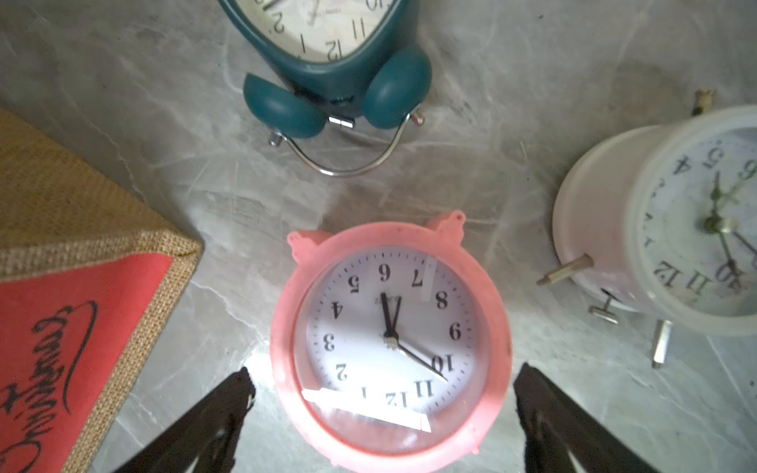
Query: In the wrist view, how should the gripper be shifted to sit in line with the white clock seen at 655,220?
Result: right 11.5 centimetres, then up 4.4 centimetres
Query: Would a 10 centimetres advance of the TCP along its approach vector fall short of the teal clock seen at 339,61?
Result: no
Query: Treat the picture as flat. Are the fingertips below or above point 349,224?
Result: below
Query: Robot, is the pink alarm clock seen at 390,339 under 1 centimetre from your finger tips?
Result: no
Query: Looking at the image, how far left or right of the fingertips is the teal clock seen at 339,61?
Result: left 1.5 centimetres
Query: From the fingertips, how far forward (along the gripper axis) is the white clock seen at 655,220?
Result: 3.9 centimetres
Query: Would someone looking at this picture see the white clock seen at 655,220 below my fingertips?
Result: no
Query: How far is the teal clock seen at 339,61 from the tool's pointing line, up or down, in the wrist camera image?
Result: up 9.8 centimetres
